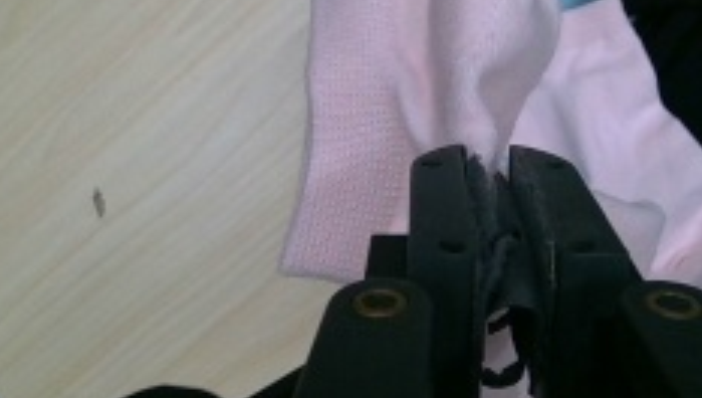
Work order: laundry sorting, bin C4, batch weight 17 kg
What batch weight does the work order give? 17 kg
camera to the pink sock located at column 477, row 58 distance pls
(in cm) Roughly is fine. Digits only. 12
Say the depth of the spot at pixel column 537, row 22. (in cm) Roughly is fine. Digits only. 12
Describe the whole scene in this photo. A black two-jawed gripper reaches in from the bottom of the view towards pale pink, sock-like fabric. The fabric lies on a light surface with a wood-grain look, which has a small dark mark on the left. Something black is partly visible in the upper right corner.
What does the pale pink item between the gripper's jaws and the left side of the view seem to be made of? Knitted fabric
Quick one: the spot at pixel column 179, row 149 nearer the lens than the spot at pixel column 540, row 296? nope
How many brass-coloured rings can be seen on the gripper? Two
